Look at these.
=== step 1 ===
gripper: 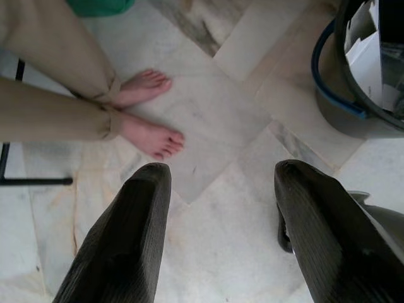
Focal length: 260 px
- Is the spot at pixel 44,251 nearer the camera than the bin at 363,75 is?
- no
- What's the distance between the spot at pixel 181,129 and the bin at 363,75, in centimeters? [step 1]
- ~44.2 cm
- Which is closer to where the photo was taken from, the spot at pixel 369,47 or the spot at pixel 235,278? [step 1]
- the spot at pixel 369,47
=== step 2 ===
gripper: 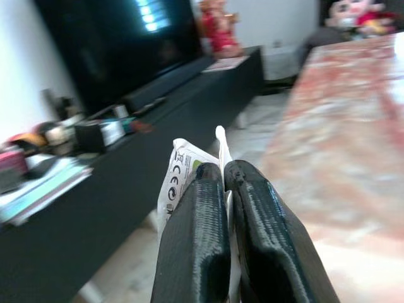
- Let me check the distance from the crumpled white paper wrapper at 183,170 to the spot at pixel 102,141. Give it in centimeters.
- ~77.9 cm
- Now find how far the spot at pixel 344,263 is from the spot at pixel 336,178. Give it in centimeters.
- ~9.7 cm
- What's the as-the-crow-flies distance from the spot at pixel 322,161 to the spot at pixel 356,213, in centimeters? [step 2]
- ~8.0 cm
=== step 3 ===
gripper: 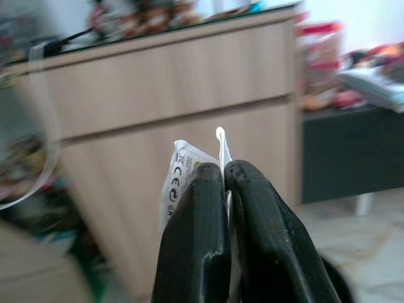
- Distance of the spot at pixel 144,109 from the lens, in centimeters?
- ~55.3 cm
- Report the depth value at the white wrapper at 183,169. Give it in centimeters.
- ~11.7 cm
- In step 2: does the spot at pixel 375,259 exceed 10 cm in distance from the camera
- yes
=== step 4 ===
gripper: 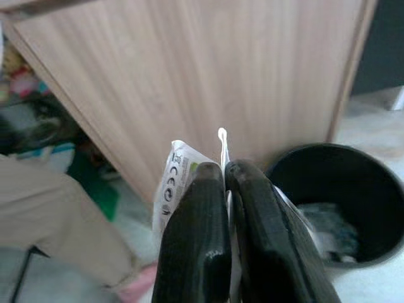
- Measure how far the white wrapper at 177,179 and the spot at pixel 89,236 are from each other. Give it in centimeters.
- ~45.4 cm
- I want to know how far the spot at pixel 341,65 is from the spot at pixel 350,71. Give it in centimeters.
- ~2.2 cm
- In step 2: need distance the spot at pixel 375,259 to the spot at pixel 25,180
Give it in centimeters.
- ~79.3 cm
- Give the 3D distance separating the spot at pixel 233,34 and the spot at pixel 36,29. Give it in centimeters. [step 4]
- ~31.6 cm
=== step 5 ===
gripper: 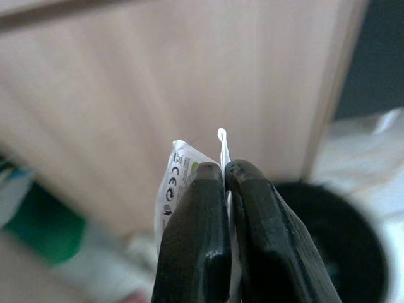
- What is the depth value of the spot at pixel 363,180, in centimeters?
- ~82.8 cm
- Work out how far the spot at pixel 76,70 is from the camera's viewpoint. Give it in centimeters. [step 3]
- ~50.0 cm
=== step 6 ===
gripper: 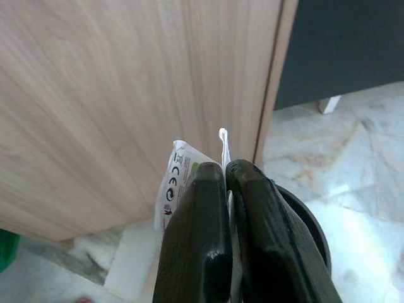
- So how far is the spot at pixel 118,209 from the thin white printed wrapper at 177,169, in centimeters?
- ~49.5 cm
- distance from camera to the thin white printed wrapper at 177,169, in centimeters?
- ~11.7 cm
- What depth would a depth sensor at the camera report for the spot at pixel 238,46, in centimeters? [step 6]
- ~29.8 cm
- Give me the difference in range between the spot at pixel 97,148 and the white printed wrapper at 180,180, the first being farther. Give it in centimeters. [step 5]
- ~33.0 cm
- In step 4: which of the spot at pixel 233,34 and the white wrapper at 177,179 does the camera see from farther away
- the spot at pixel 233,34
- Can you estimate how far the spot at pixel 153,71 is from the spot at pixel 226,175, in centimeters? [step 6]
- ~23.3 cm
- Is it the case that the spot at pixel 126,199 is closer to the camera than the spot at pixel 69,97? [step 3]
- no
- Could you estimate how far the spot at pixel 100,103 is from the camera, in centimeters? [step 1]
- ~63.0 cm
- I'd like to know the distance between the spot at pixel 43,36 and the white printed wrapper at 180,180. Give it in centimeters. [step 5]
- ~29.5 cm
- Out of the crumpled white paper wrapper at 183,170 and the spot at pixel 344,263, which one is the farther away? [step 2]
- the spot at pixel 344,263
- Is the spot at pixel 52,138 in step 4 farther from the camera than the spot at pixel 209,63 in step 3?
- yes
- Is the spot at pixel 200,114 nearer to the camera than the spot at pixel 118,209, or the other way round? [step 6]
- the spot at pixel 200,114
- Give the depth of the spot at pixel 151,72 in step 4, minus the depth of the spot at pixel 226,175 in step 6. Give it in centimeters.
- 38.1 cm
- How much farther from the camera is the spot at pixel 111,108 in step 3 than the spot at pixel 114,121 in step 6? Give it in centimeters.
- 20.5 cm
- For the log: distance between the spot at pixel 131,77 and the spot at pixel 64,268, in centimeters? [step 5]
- ~80.1 cm
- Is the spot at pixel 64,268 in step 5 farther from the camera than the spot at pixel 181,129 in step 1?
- yes
